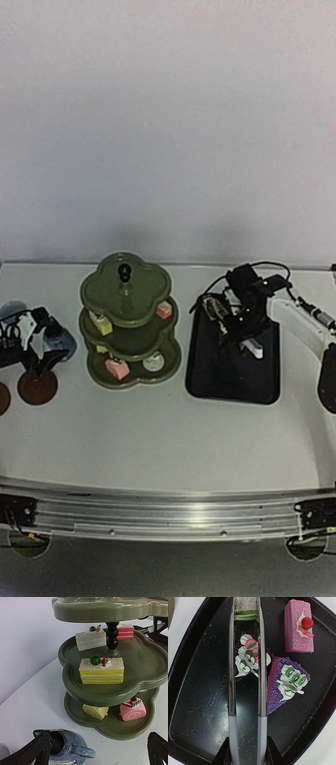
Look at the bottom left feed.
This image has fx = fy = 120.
**Which is nearer the fingertip pads, the green stand at (96, 696) or the pink roll at (133, 709)?**
the green stand

**Distance between end-effector fingertips and the yellow slice at (101, 670)? Round it.**
4 in

**What's the horizontal offset of the blue jug at (66, 749) from the tool tip in this view? Round it.**
2 in to the left

**Figure out if the end effector must move up or down in its own image frame to point at the blue jug at (66, 749).**
down

